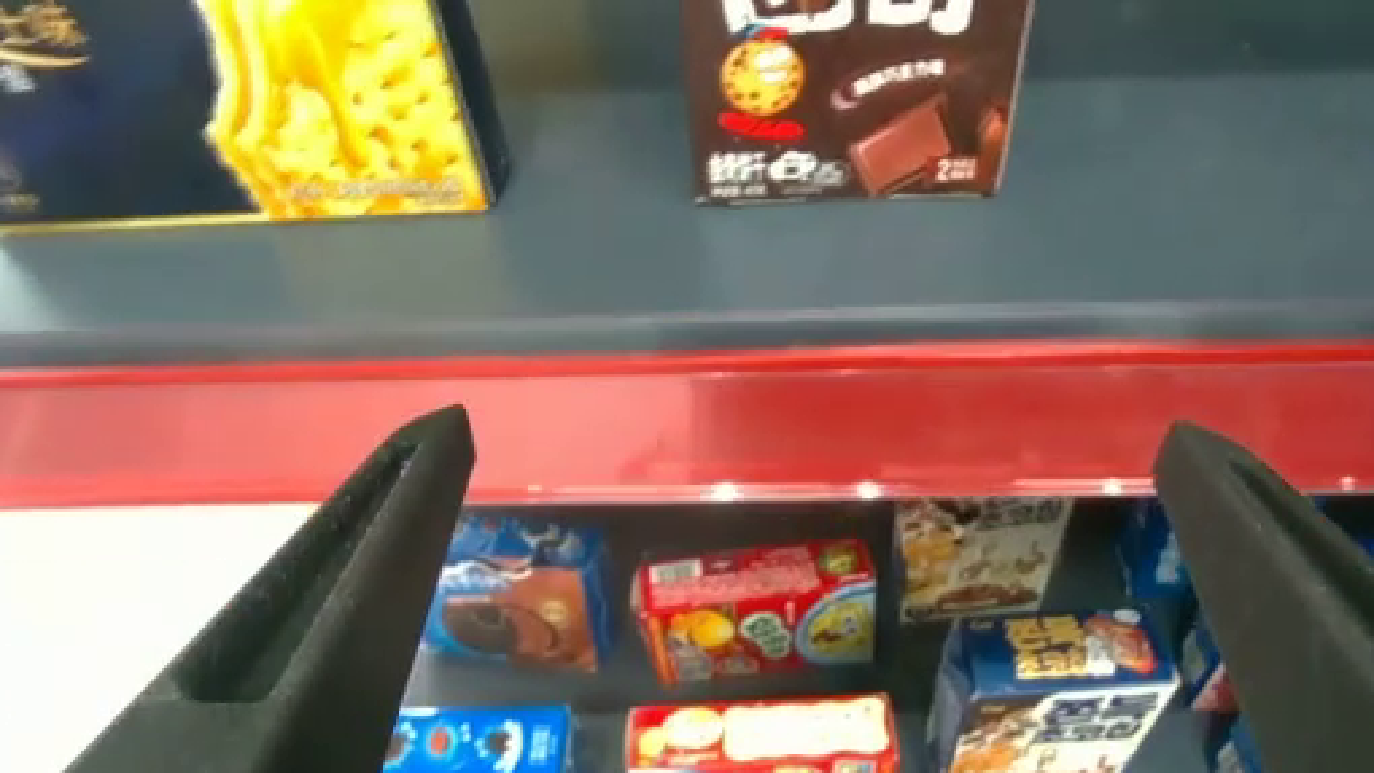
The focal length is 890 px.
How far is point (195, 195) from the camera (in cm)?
27.1
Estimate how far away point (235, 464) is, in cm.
24.5
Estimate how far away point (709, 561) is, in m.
0.601
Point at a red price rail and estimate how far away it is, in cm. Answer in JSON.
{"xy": [744, 432], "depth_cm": 23.7}
